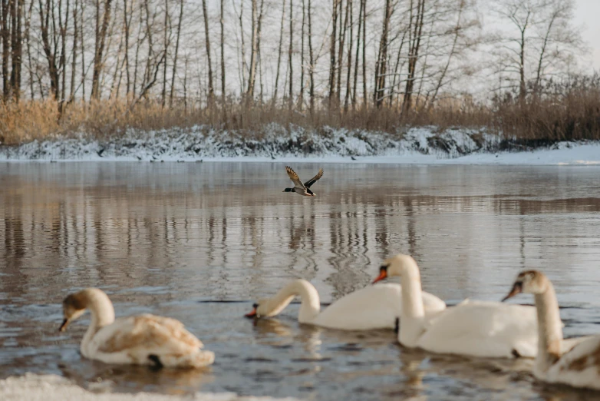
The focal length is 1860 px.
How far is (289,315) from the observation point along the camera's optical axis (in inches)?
482

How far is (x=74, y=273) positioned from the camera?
15.3 m

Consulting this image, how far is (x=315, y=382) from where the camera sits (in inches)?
352

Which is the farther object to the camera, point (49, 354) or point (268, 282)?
point (268, 282)

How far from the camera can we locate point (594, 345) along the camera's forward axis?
27.8 ft

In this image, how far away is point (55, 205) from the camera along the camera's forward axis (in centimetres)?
2903

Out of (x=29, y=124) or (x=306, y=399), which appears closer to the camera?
(x=306, y=399)

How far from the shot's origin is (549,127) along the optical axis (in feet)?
193

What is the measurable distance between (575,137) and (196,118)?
16.9m

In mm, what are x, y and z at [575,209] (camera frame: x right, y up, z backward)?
(3840, -123, -25906)

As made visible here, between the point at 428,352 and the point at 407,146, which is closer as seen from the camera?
the point at 428,352

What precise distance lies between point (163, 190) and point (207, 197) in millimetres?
4322

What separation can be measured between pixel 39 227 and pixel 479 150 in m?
41.5

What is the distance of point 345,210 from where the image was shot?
26922 millimetres

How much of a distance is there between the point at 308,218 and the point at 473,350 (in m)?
14.9

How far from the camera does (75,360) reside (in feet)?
32.4

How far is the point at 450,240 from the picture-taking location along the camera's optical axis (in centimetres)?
1933

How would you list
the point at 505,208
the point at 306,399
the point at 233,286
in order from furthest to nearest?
1. the point at 505,208
2. the point at 233,286
3. the point at 306,399

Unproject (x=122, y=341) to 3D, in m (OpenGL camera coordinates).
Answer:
(-0.93, -0.74, -9.70)

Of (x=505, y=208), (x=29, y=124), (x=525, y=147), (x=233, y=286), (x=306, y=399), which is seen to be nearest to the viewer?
(x=306, y=399)

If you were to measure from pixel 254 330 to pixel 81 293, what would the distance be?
1372mm

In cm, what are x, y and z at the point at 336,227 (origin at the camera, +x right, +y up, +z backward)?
(44, -33, -2234)

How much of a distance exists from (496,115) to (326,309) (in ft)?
170
